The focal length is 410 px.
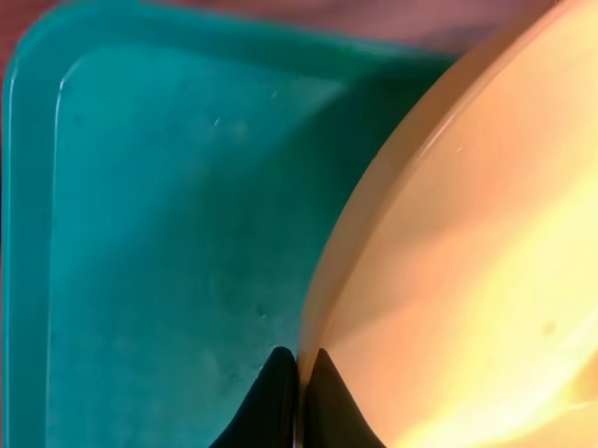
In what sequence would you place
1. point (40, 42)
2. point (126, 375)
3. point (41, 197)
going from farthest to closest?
1. point (126, 375)
2. point (41, 197)
3. point (40, 42)

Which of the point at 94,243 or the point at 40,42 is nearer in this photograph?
the point at 40,42

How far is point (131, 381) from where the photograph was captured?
21.3 cm

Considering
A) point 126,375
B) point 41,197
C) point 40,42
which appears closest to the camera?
point 40,42

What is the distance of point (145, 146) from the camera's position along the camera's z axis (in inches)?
7.34

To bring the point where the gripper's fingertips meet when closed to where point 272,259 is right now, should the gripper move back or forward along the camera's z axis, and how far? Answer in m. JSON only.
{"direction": "forward", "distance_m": 0.102}

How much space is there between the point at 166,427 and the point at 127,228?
11.2cm

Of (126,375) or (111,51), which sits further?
(126,375)

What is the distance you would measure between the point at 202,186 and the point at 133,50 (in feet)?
0.216

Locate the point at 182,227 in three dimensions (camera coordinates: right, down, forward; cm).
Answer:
(-5.6, 0.1, 19.5)

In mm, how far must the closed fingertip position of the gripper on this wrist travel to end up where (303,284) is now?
103

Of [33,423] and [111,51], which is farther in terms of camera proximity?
[33,423]

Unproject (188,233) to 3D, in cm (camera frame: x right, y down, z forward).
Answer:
(-5.3, 0.4, 19.5)

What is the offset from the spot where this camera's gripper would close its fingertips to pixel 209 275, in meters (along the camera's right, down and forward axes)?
(-0.043, -0.009, 0.104)

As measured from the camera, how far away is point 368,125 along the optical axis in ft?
0.595

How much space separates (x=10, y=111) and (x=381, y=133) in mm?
160

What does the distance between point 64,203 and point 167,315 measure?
0.074 meters

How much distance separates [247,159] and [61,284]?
11.4cm

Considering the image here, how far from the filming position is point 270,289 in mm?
200

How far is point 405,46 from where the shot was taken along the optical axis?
0.175 metres

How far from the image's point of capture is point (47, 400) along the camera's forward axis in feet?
0.712

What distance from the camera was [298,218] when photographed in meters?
0.192

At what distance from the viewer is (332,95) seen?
179 mm

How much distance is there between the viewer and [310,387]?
74mm

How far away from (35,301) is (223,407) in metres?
0.110

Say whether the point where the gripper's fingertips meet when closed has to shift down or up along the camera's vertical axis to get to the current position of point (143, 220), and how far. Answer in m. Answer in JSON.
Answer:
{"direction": "up", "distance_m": 0.035}

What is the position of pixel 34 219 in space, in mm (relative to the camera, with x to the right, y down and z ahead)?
(-125, -2, 190)
